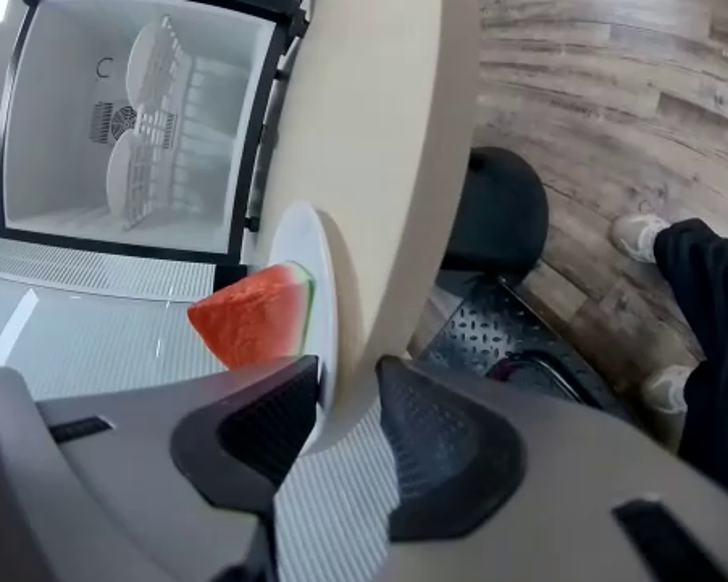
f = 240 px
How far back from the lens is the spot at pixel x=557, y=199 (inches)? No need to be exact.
23

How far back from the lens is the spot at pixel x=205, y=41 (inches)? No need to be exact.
10

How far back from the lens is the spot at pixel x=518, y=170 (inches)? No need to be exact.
26

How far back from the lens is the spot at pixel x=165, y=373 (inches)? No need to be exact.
26

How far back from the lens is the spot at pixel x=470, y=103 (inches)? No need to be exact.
3

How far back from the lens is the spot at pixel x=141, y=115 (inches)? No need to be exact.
9

